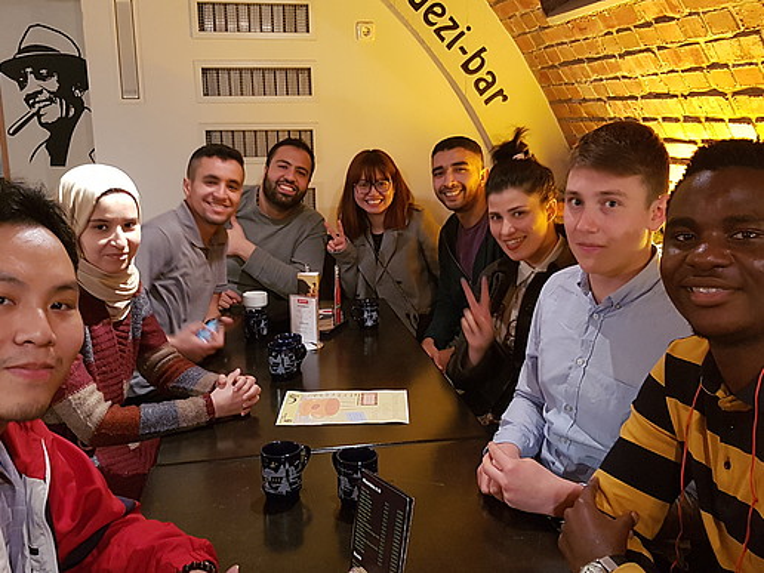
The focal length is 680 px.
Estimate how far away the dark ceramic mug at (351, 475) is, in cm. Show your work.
Opposite edges: (352, 446), (352, 505)
Physical size ≈ 11.1 cm
Size in pixels = 505 - 446 = 59 px
Distance = focal length × physical size / size in pixels = 680 × 11.1 / 59 = 127.9 cm
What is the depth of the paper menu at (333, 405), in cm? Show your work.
Opposite edges: (279, 408), (409, 407)
Physical size ≈ 33.7 cm
Size in pixels = √((409 - 279)² + (408 - 407)²) = 130 px
Distance = focal length × physical size / size in pixels = 680 × 33.7 / 130 = 176.3 cm
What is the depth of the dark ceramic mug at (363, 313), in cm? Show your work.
Opposite edges: (365, 297), (365, 329)
Physical size ≈ 12.1 cm
Size in pixels = 329 - 297 = 32 px
Distance = focal length × physical size / size in pixels = 680 × 12.1 / 32 = 257.1 cm
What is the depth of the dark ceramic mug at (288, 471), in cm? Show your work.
Opposite edges: (285, 440), (285, 501)
Physical size ≈ 11.5 cm
Size in pixels = 501 - 440 = 61 px
Distance = focal length × physical size / size in pixels = 680 × 11.5 / 61 = 128.2 cm
